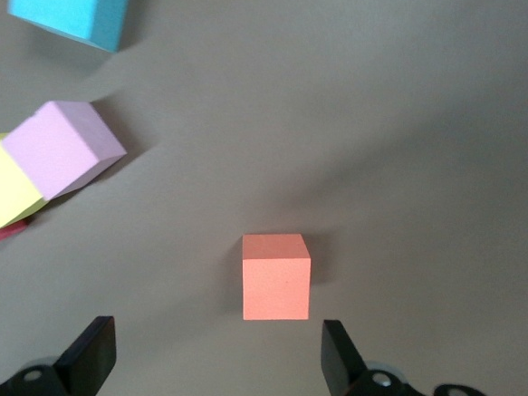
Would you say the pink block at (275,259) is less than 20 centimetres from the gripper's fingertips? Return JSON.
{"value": true}
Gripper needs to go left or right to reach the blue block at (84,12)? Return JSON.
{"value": "left"}
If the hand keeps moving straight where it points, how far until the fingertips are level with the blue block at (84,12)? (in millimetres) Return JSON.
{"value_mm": 114}
